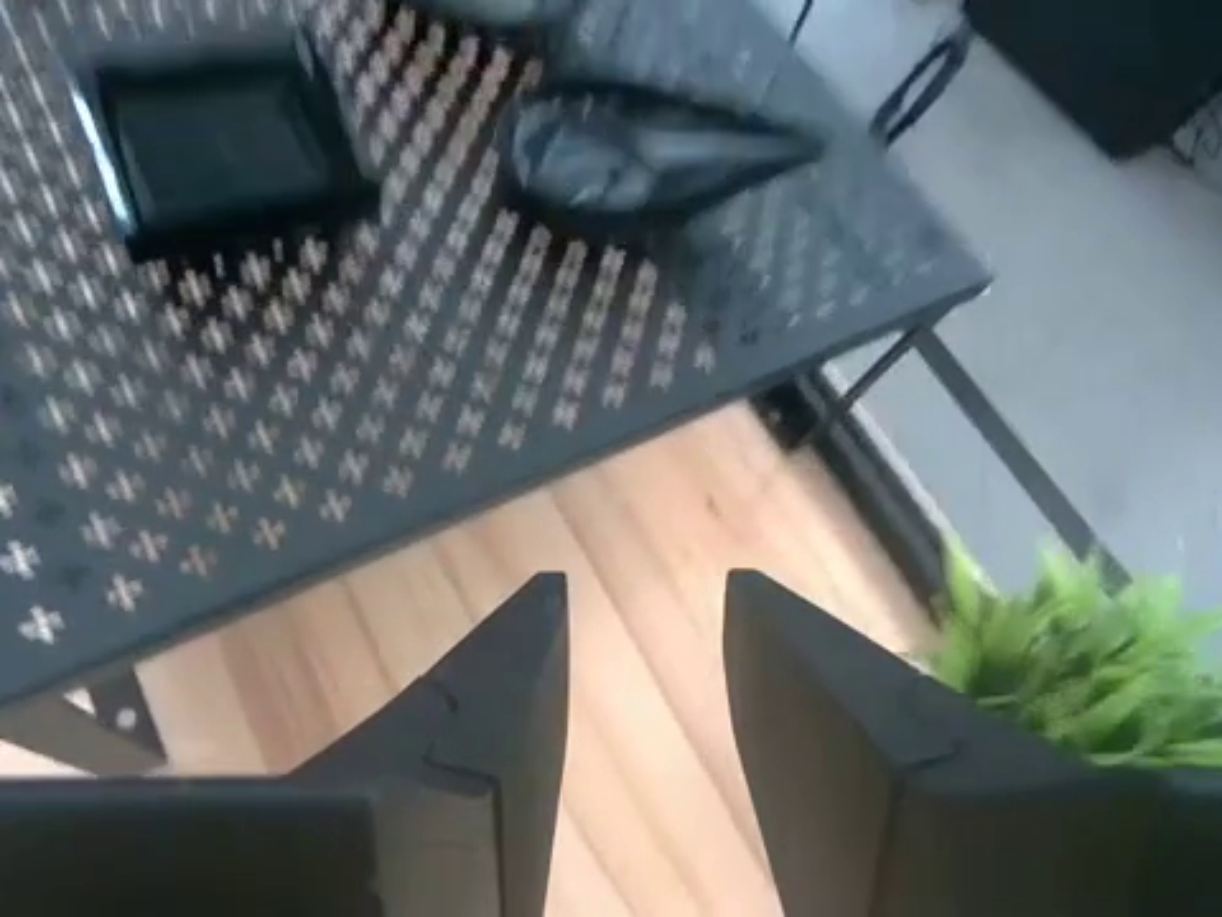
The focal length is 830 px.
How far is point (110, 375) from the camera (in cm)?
19.9
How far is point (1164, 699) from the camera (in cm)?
21.8
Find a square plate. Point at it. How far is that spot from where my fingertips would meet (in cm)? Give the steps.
Where the fingertips would meet: pixel (658, 606), depth: about 10.9 cm
Square plate: pixel (217, 128), depth: about 21.9 cm
Forward = object depth - fingertip depth = 21.9 - 10.9 = 11.0 cm
Right of the fingertips: about -10.6 cm
Down from the fingertips: about -10.8 cm
Total distance = sqrt(forward^2 + right^2 + down^2) = sqrt(11.0^2 + (-10.6)^2 + (-10.8)^2) = 18.7 cm
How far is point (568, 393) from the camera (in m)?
0.226
